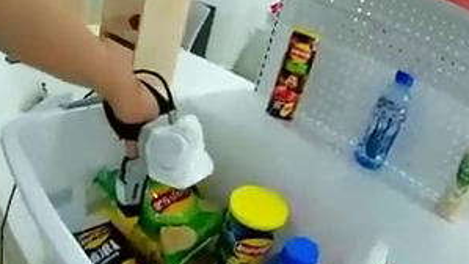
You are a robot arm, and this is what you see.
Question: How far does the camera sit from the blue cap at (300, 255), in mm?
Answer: The blue cap at (300, 255) sits about 309mm away.

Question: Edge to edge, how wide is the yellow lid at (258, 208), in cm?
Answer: Around 6.8cm, I'd say.

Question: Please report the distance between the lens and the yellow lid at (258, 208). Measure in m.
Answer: About 0.367m.

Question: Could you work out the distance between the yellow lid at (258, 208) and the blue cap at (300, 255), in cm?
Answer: Straight line: 7.8cm.

